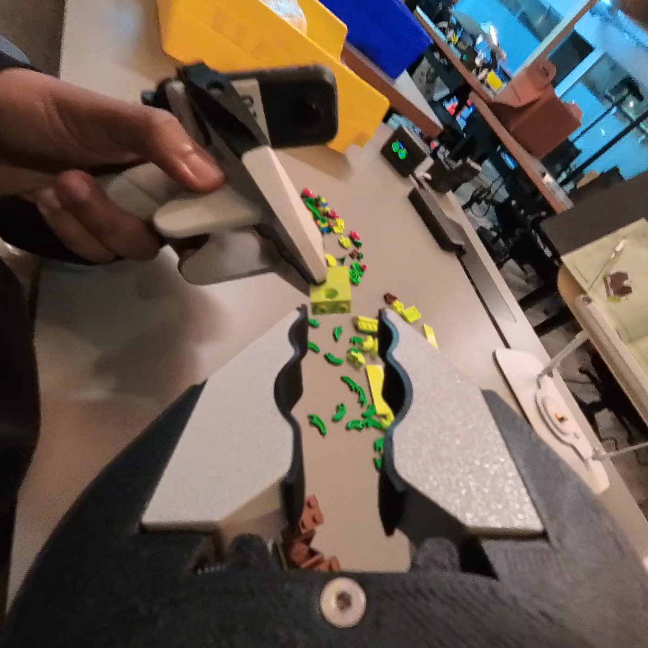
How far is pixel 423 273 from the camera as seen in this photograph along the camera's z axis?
1.787ft

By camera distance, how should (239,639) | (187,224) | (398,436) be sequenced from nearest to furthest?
(239,639)
(398,436)
(187,224)

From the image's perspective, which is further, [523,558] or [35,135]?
[35,135]

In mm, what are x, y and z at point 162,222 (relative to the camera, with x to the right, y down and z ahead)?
(-66, -41, 161)

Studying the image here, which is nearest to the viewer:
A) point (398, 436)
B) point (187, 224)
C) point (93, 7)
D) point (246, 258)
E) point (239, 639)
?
point (239, 639)

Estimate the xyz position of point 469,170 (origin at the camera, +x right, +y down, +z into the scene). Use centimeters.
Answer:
(30.8, -31.8, 78.3)

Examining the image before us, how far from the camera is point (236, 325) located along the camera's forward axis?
0.28 meters

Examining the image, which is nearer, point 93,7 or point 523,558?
point 523,558

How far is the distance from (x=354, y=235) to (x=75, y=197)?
0.33 m

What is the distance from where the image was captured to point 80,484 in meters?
0.18

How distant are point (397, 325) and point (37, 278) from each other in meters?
0.21

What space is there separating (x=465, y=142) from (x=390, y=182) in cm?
222.2

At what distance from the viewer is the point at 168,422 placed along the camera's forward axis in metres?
0.08

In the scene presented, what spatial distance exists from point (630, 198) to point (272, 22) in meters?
0.48

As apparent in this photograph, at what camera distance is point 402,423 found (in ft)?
0.27

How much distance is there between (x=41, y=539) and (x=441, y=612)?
18.1cm

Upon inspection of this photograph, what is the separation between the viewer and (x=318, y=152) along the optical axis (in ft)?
1.83

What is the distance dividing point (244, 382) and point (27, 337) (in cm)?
14.8

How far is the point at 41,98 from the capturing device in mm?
169

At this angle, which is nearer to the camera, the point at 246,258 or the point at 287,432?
the point at 287,432

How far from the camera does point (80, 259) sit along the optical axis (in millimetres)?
208

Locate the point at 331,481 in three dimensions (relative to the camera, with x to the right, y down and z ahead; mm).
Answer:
(7, 110, 252)

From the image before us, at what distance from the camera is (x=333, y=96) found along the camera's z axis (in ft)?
0.81
